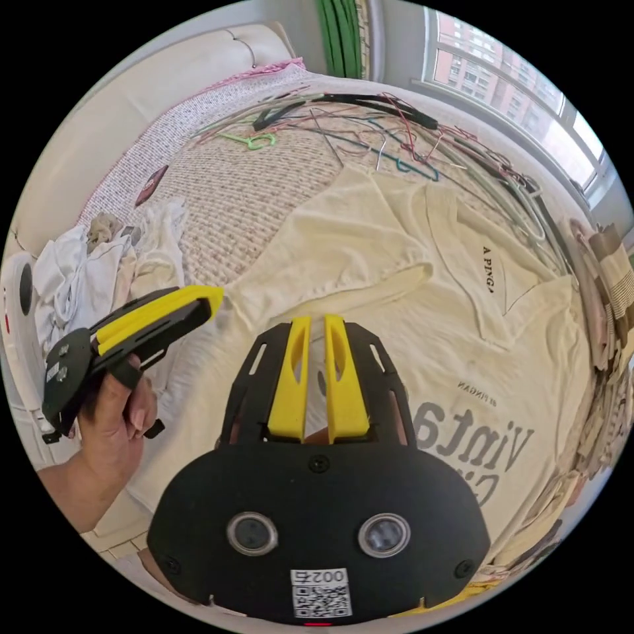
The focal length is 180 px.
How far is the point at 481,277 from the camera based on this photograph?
181mm

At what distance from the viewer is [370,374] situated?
0.257 ft

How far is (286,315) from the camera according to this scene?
0.196m

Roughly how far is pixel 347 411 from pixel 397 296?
0.523 ft

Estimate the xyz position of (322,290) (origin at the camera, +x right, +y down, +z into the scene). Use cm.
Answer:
(0.3, -3.3, 20.0)

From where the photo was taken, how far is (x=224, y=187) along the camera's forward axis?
0.841 ft

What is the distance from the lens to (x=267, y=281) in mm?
207

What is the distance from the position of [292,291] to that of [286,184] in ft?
0.595

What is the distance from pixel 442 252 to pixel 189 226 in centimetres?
39.1

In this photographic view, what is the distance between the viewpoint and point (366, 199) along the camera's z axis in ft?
0.721

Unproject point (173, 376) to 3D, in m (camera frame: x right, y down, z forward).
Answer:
(-0.187, 0.071, 0.185)

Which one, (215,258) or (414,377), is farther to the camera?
(215,258)

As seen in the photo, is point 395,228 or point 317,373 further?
point 395,228

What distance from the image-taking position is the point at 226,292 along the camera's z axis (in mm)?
208

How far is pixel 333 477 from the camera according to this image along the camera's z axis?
0.135 ft

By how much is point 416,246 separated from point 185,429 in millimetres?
366

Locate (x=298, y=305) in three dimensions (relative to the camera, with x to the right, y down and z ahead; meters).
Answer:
(-0.023, -0.017, 0.198)

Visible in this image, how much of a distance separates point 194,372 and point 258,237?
18.9 cm

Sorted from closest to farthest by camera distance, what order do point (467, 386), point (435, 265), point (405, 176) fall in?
point (467, 386), point (435, 265), point (405, 176)

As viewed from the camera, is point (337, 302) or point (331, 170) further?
point (331, 170)

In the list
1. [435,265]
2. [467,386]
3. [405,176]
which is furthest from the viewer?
[405,176]

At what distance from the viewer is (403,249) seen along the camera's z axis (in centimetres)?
20.1

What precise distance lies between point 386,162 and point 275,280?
0.921 ft
